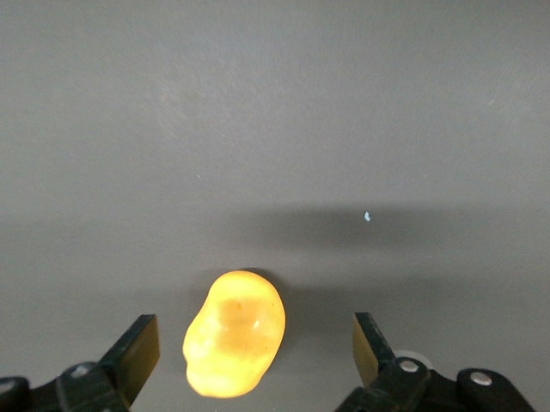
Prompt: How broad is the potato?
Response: 2.4in

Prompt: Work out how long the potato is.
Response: 3.6in

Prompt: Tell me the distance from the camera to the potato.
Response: 8.7in

